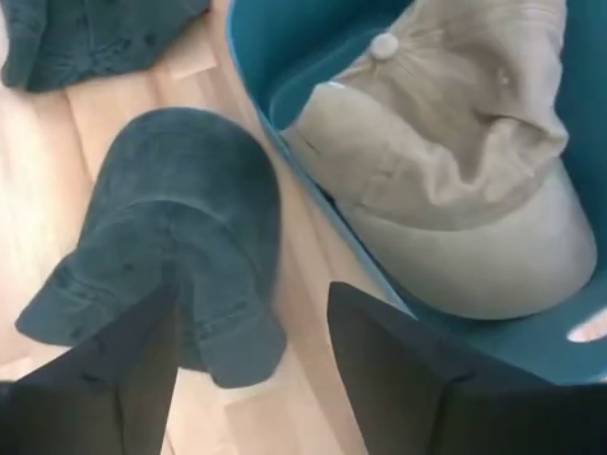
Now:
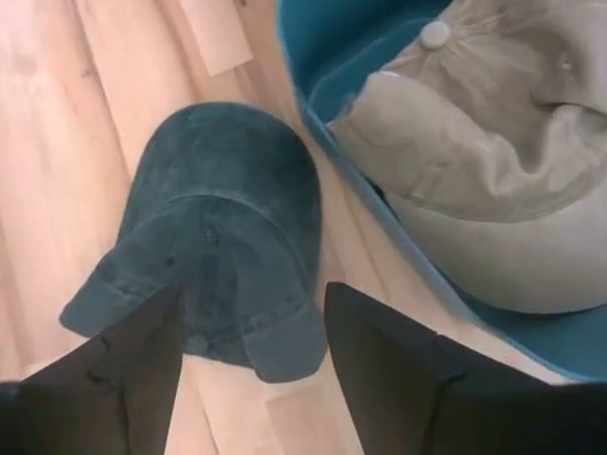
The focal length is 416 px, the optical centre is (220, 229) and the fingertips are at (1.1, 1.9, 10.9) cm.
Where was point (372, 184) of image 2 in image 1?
[324, 192]
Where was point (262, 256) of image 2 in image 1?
[218, 262]
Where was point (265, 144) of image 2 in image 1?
[224, 151]
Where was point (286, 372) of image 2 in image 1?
[241, 378]
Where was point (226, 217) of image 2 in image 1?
[183, 223]
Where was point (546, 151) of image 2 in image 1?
[484, 162]
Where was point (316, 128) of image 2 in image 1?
[272, 136]
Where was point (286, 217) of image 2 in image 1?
[242, 223]
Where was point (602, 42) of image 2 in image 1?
[535, 59]
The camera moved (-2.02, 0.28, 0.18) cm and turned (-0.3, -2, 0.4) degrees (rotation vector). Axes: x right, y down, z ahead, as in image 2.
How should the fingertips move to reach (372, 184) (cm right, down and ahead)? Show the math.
Same point in image 1: (324, 192)
Lens distortion: small
With the camera's turn undone = (324, 192) rotated by (0.3, 2, -0.4) degrees = (339, 189)
Parallax in x = 339 - 372 = -33 px
Pixels from centre = 339 - 220 = 119 px
Depth = (focal length * move right - pixels from centre * move ahead) / parallax = (416 * (-2.02) - 119 * 0.18) / (-33) = (-840.32 - 21.42) / (-33) = -861.74 / (-33) = 26.1 cm
Right of the camera = (x - centre x) * depth / focal length = (372 - 220) * 26.1 / 416 = 9.5 cm
Down from the camera = (y - centre y) * depth / focal length = (184 - 229) * 26.1 / 416 = -2.8 cm
From the fingertips = (right, down, depth) - fingertips = (9.5, -2.8, 26.1) - (1.1, 1.9, 10.9) = (8.4, -4.7, 15.2) cm
Would the fingertips close on that exact spot? no
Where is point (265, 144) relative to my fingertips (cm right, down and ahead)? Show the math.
Same point in image 1: (224, 151)
Lens distortion: small
With the camera's turn undone = (224, 151) rotated by (0.3, 2, -0.4) degrees = (238, 149)
Parallax in x = 238 - 265 = -27 px
Pixels from centre = 238 - 220 = 18 px
Depth = (focal length * move right - pixels from centre * move ahead) / parallax = (416 * (-2.02) - 18 * 0.18) / (-27) = (-840.32 - 3.24) / (-27) = -843.56 / (-27) = 31.2 cm
Right of the camera = (x - centre x) * depth / focal length = (265 - 220) * 31.2 / 416 = 3.4 cm
Down from the camera = (y - centre y) * depth / focal length = (144 - 229) * 31.2 / 416 = -6.4 cm
From the fingertips = (right, down, depth) - fingertips = (3.4, -6.4, 31.2) - (1.1, 1.9, 10.9) = (2.3, -8.3, 20.3) cm
Would the fingertips close on that exact spot? no
